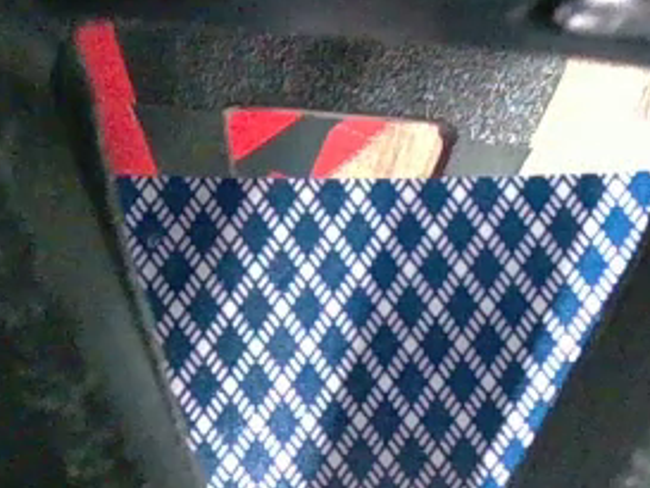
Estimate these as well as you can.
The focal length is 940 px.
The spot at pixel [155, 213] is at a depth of 7.7 centimeters.
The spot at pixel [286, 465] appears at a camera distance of 7.2 centimeters.
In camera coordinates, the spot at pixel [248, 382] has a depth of 7.4 centimeters.
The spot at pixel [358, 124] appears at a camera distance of 28.7 centimeters.
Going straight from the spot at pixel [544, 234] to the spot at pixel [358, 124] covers 21.6 centimeters.
